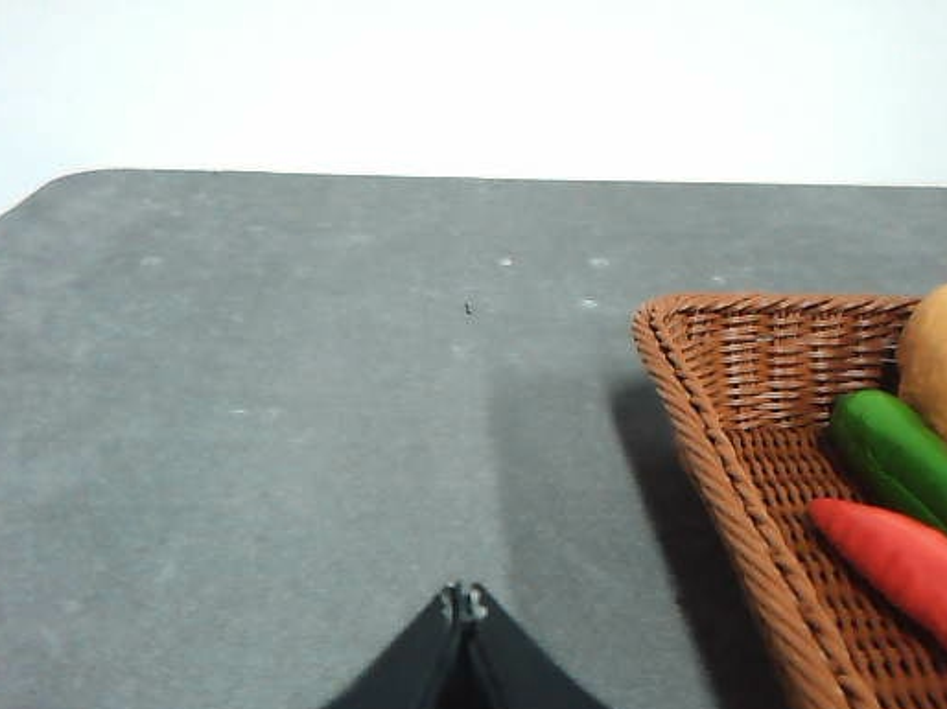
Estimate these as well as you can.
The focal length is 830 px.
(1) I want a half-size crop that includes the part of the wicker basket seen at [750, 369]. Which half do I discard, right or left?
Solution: left
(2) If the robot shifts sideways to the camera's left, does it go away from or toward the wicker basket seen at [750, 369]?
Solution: away from
